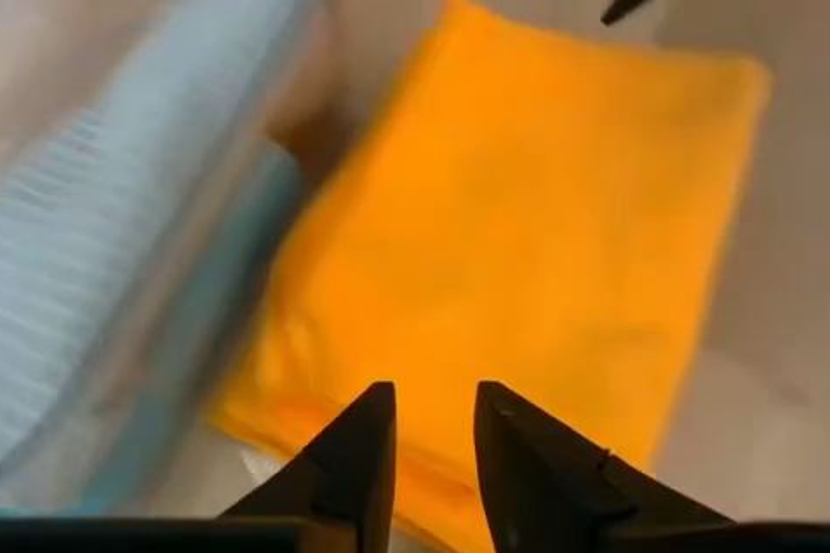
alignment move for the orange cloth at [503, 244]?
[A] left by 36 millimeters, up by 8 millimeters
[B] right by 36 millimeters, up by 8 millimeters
[B]
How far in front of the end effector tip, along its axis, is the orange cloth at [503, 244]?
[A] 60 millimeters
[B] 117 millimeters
[B]
